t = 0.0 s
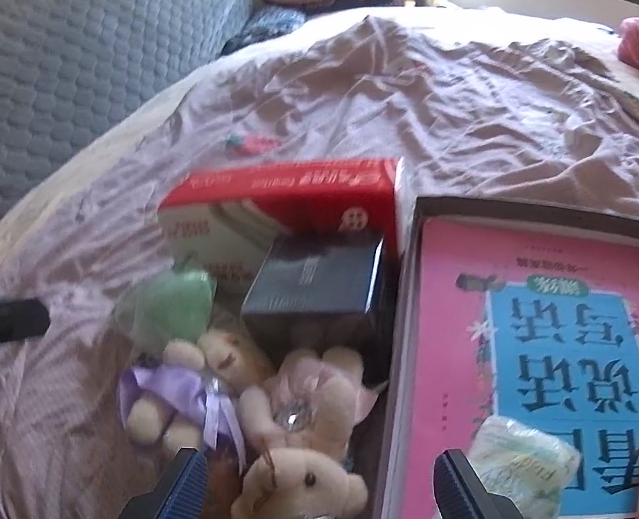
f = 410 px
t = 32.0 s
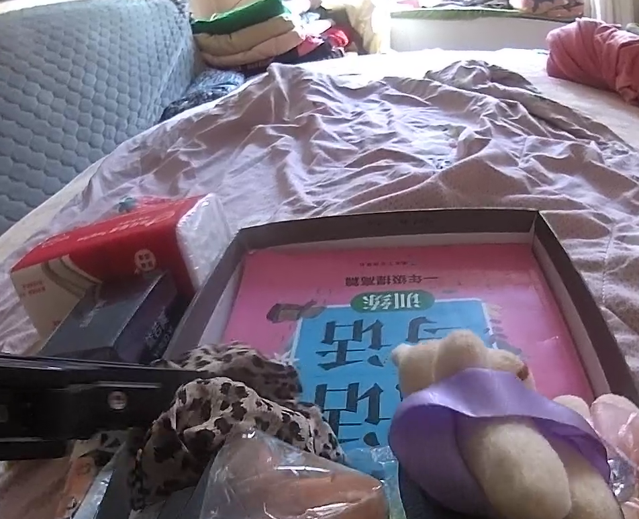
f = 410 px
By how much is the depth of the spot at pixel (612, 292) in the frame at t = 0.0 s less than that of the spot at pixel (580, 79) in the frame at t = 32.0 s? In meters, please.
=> 0.589
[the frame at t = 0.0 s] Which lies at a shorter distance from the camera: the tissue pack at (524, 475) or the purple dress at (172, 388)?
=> tissue pack
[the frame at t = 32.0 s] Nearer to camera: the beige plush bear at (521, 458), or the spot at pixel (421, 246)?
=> beige plush bear at (521, 458)
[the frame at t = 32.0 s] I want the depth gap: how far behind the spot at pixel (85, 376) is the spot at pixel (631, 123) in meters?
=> 0.486
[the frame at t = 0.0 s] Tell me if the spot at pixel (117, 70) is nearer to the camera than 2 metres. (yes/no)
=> Yes.
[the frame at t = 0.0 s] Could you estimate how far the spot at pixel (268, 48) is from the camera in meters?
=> 1.111
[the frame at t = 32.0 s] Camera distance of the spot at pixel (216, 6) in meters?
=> 2.355
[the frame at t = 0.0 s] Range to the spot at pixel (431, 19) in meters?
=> 1.212
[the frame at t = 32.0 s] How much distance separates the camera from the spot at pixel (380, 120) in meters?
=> 0.635
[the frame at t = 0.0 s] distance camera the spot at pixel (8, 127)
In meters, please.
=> 0.571
